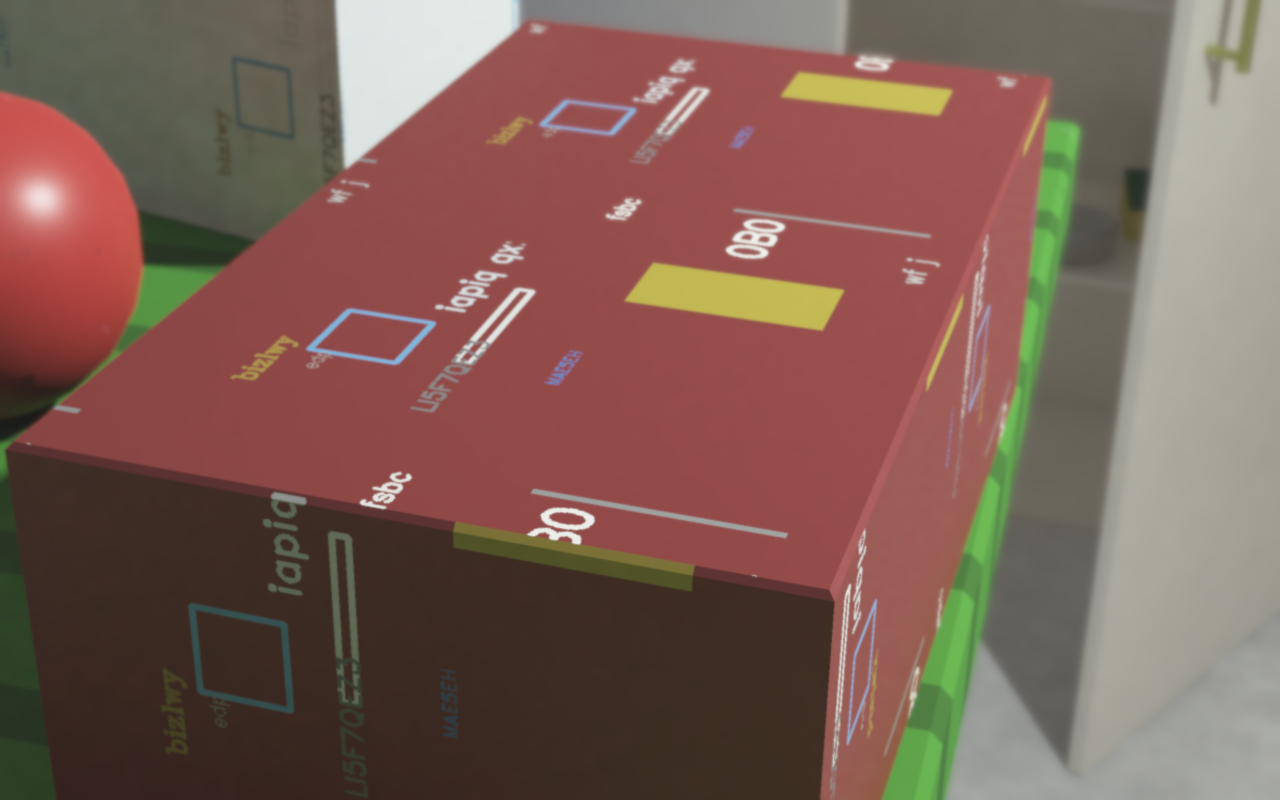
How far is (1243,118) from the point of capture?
1582mm

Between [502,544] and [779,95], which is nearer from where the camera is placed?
[502,544]

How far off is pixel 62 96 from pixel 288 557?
26.0 centimetres

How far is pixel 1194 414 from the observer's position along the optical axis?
5.586ft

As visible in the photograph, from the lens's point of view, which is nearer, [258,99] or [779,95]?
[779,95]

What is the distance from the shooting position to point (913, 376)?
0.846 ft

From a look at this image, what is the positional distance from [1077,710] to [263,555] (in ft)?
5.253

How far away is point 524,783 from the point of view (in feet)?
0.780

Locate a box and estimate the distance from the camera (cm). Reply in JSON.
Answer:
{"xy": [553, 444], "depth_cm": 24.1}

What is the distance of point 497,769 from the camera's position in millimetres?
238

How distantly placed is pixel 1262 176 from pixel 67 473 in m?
1.529

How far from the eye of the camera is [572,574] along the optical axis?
0.729ft

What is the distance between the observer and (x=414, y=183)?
31.2 cm

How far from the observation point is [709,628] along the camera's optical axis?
0.721ft

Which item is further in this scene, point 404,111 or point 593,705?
point 404,111

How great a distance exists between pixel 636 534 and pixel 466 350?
1.95 inches

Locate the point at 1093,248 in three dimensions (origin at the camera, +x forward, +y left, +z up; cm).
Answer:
(203.1, -45.1, 15.1)

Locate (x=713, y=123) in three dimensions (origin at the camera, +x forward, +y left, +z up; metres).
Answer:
(0.338, -0.012, 0.046)
